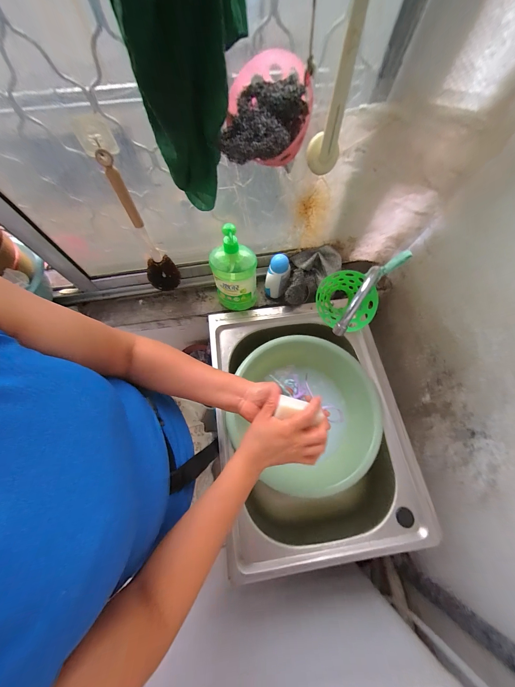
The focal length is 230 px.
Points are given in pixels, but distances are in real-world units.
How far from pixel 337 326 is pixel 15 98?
2.391ft

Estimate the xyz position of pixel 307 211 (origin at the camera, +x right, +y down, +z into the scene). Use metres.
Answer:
(0.125, -0.331, 0.585)

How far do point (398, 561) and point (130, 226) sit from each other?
5.129 feet

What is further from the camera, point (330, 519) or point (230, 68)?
point (330, 519)

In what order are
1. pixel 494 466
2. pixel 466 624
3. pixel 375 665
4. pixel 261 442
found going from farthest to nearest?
pixel 466 624
pixel 494 466
pixel 375 665
pixel 261 442

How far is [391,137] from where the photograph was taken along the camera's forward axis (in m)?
0.432

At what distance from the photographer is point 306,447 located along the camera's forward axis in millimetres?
357

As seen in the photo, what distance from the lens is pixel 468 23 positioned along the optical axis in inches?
12.53

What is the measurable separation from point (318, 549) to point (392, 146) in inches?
32.19

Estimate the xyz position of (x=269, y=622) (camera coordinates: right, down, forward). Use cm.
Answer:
(2.7, 62.0, 52.1)

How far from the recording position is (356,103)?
0.412 meters

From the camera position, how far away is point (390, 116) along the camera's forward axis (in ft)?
1.344

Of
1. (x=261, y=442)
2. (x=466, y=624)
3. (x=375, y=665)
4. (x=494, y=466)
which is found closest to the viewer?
(x=261, y=442)

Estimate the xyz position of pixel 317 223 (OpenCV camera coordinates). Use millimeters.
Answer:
(160, -320, 626)

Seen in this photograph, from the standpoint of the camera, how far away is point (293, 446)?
35.3 cm

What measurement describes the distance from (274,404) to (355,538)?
1.297 feet

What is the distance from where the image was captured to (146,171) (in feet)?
1.942

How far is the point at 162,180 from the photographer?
609 millimetres

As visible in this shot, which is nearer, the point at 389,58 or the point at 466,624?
the point at 389,58

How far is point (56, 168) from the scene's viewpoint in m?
0.551

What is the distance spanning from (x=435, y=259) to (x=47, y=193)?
1.003 metres

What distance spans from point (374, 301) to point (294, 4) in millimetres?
561
